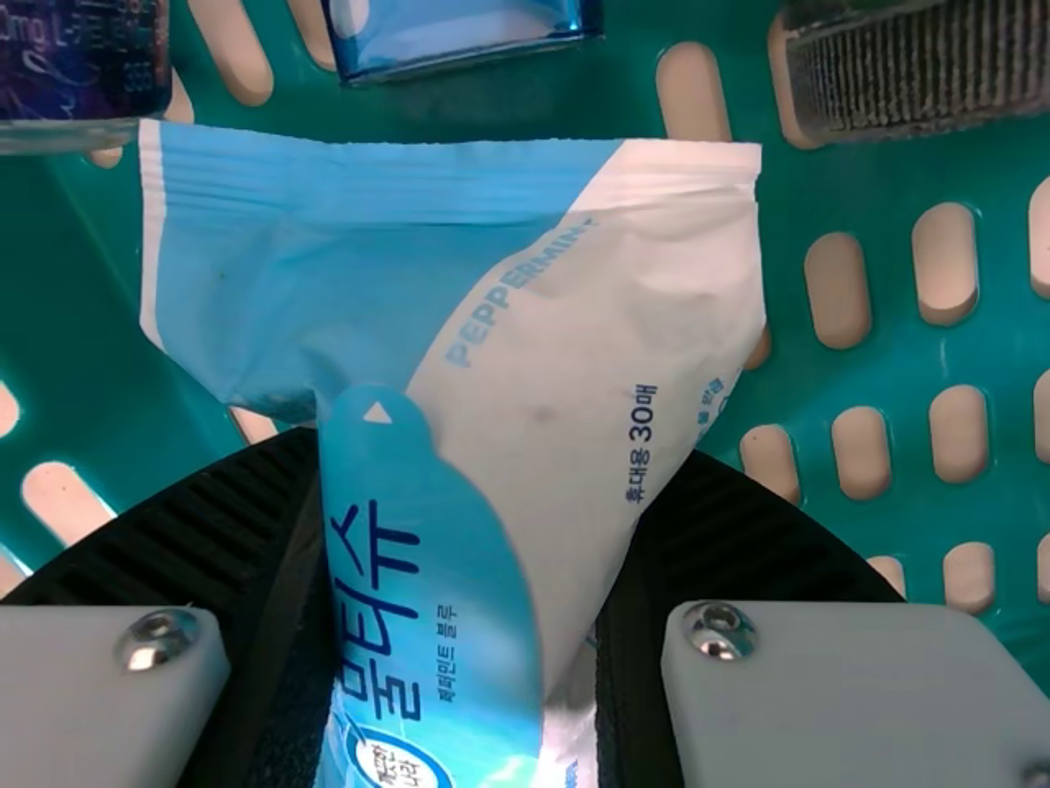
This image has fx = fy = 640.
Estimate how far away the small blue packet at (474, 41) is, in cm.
8.8
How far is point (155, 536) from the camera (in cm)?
8.7
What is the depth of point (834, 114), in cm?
6.7
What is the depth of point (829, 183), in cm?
10.8
